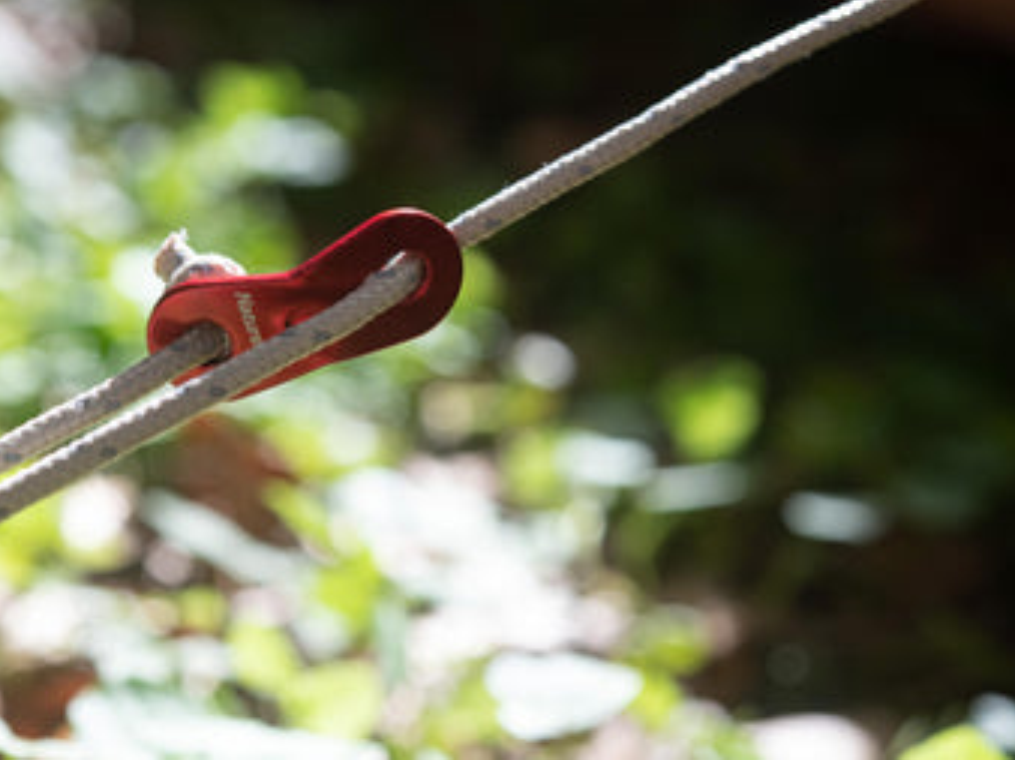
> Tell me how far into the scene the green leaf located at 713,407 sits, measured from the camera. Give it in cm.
65 cm
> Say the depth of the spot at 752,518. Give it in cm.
68 cm
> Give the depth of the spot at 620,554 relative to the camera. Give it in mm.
645 mm
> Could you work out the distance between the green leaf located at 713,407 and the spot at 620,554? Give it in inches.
2 in
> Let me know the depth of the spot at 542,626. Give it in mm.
570 mm
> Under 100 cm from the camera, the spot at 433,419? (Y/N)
Y
